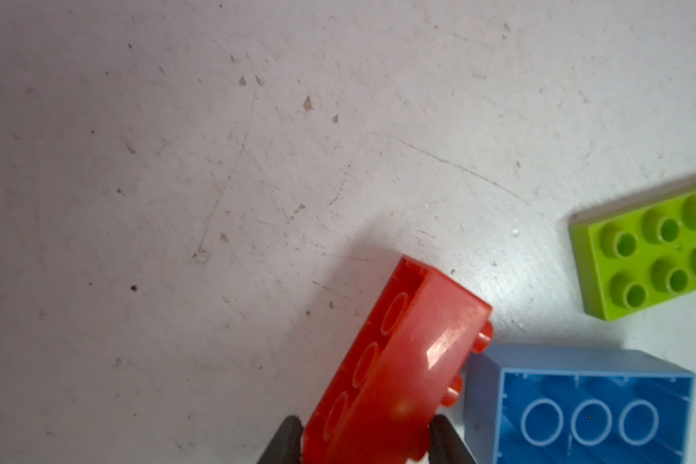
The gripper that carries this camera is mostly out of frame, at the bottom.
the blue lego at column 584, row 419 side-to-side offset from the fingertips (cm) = 7 to the right
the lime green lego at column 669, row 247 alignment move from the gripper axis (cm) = 10 to the right, then 3 up
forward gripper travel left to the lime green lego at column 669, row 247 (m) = 0.04
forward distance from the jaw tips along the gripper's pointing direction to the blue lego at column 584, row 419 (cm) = 1
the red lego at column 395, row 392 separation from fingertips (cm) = 2
